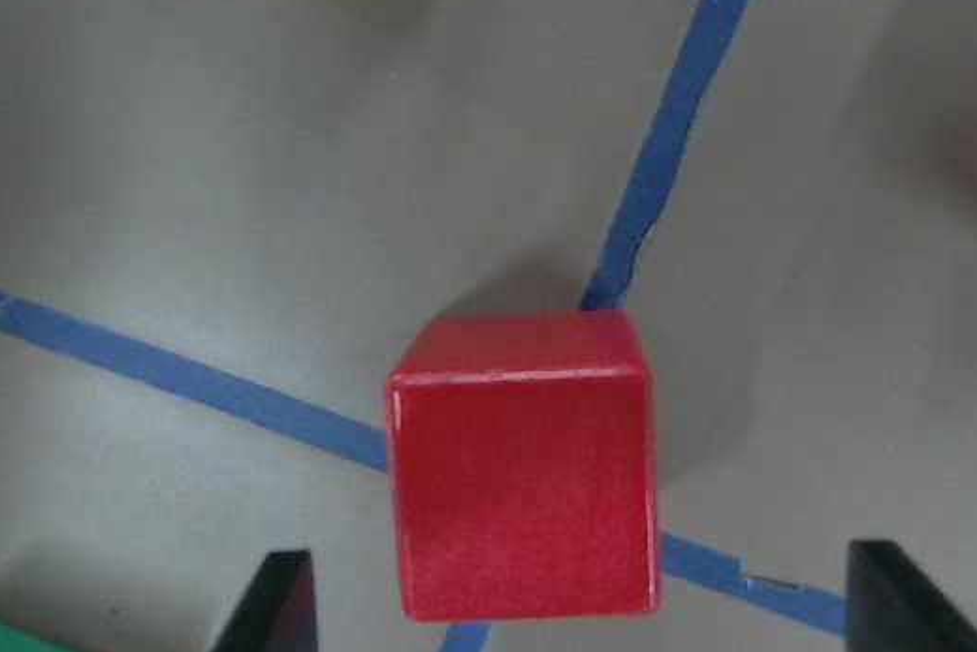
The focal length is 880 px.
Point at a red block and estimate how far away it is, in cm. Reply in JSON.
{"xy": [520, 417], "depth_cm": 15.8}
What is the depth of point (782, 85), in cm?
19.5
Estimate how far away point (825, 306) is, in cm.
20.2
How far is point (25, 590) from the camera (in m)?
0.225
